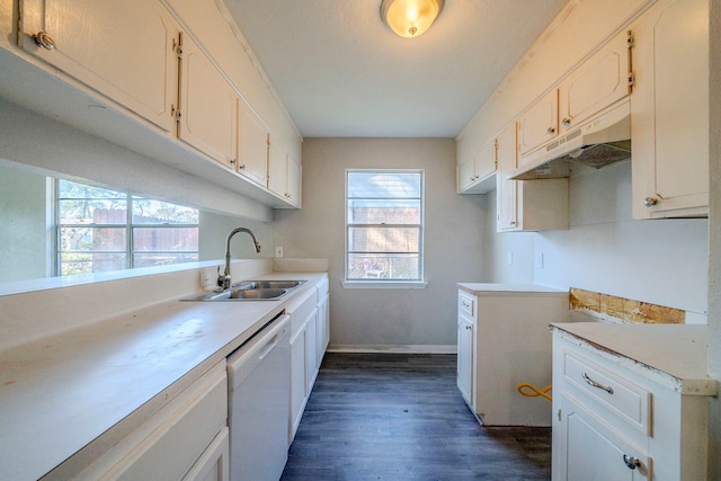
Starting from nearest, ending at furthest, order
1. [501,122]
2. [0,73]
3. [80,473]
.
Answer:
[80,473], [0,73], [501,122]

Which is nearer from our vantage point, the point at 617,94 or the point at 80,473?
the point at 80,473

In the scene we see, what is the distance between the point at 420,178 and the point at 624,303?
230 centimetres

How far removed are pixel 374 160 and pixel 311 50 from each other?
62.5 inches

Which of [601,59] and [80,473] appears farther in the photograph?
[601,59]

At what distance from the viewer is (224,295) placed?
1.78m

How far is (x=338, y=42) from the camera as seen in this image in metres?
1.72

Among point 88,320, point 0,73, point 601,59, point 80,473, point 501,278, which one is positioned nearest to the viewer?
point 80,473

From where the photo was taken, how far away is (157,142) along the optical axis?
113cm

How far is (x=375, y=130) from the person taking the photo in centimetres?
304

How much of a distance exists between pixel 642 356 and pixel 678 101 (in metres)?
0.87

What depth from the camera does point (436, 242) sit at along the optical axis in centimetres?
327

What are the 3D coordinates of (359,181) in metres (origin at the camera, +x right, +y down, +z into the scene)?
(-0.01, -0.72, 3.36)

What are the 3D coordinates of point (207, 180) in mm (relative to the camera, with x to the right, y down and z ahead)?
(-1021, -399, 1823)

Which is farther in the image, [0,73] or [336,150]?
[336,150]

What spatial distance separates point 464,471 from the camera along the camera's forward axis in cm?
157

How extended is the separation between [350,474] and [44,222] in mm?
4235

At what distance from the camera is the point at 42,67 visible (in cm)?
64

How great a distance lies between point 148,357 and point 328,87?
2.17 meters

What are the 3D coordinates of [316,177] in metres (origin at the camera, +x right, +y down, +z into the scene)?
(-0.53, -0.76, 3.28)

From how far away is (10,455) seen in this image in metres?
0.40

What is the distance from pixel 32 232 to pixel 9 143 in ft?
10.2

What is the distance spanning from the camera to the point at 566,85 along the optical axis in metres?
1.47
